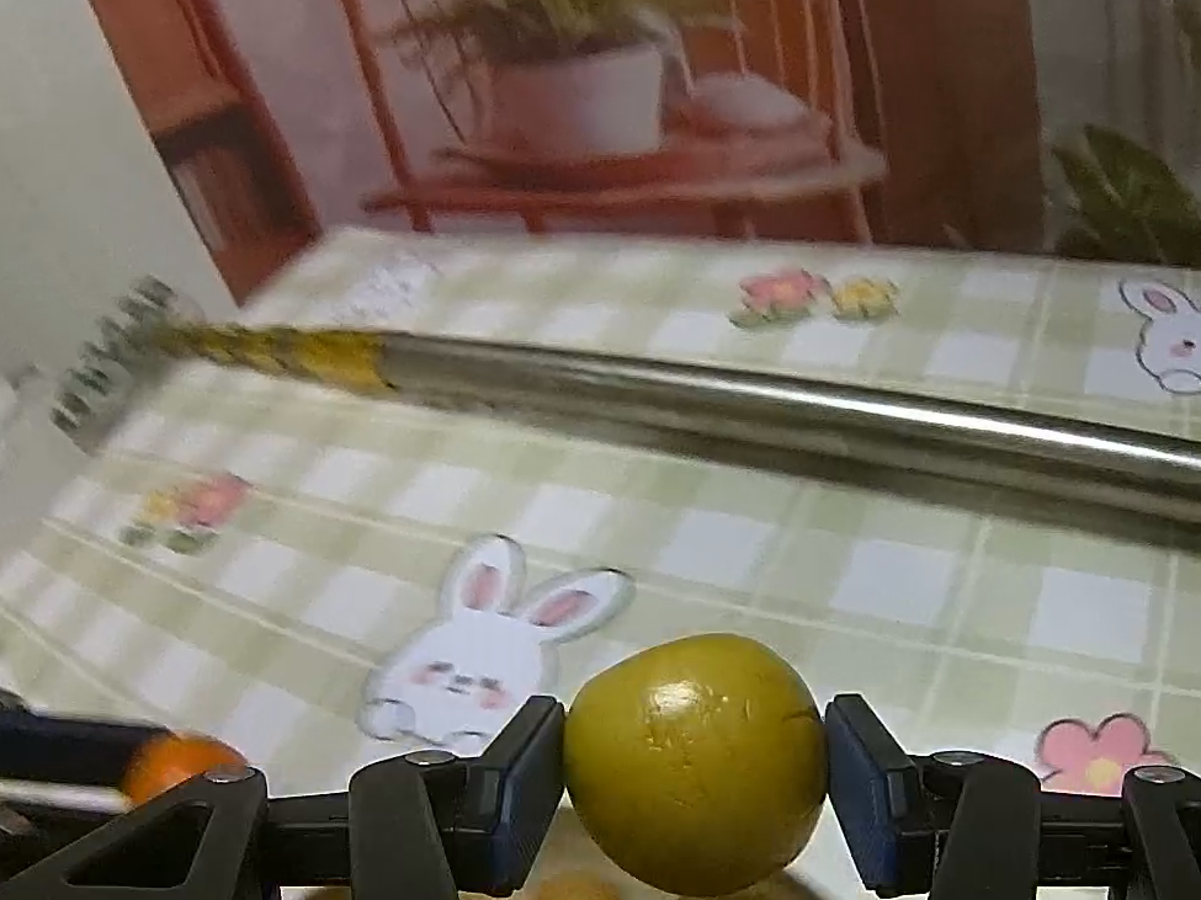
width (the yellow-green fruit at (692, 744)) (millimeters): 40
